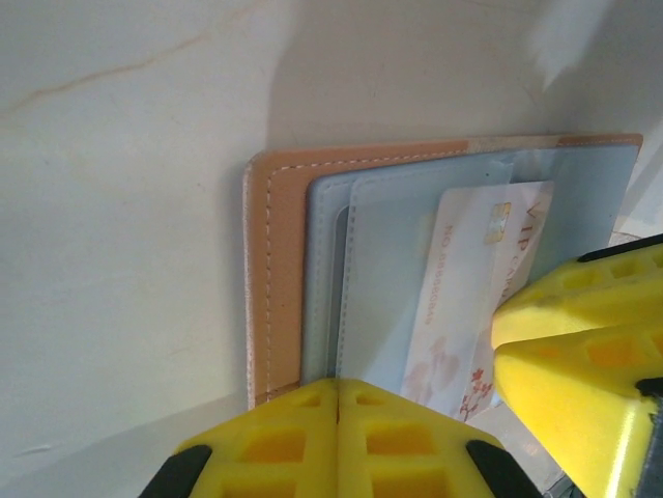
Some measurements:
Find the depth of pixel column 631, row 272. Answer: It's about 5 inches away.
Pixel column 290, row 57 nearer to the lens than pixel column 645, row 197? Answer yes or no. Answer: Yes.
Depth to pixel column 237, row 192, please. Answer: Around 3 inches.
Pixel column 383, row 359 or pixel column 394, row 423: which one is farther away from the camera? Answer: Pixel column 383, row 359 is more distant.
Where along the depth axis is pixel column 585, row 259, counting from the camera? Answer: Its depth is about 5 inches.
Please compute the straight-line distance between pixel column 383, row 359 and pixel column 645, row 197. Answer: Close to 7 inches.
